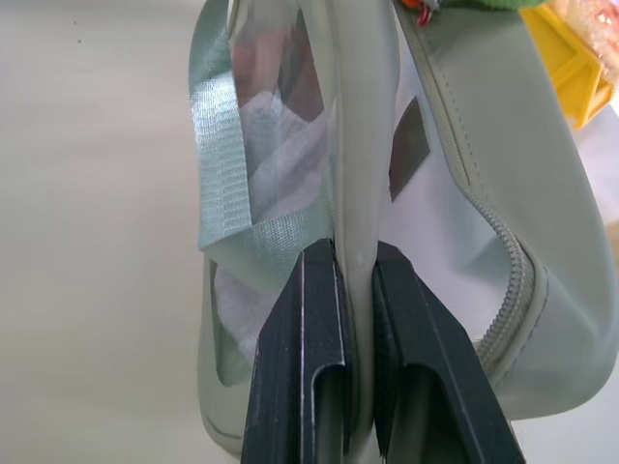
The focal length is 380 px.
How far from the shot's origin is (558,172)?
0.353ft

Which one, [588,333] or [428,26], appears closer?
[588,333]

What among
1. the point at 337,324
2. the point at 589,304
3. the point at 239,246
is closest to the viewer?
the point at 337,324

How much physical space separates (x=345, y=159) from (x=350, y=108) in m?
0.01

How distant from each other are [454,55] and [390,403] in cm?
10.9

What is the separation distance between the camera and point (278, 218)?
108mm

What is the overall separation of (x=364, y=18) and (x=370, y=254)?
0.06 m

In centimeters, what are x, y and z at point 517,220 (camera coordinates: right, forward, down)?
(5.6, 10.0, -0.3)

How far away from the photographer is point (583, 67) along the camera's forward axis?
383mm

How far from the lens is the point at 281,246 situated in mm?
109

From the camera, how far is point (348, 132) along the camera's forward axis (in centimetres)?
8.1

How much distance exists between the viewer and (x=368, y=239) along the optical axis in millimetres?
75

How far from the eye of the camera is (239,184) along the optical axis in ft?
0.49

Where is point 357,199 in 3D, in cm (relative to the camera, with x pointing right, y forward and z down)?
(1.1, 7.7, -0.6)

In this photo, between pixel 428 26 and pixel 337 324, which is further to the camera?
pixel 428 26

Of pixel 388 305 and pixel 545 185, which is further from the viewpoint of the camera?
pixel 545 185

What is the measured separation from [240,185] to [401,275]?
92 mm

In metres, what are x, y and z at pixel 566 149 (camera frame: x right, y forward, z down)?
(0.078, 0.112, -0.025)

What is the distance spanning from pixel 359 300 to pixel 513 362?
1.35 inches

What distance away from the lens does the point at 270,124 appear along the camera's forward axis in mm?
155

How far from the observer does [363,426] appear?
0.07m

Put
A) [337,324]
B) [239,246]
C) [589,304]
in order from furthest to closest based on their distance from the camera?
[239,246], [589,304], [337,324]
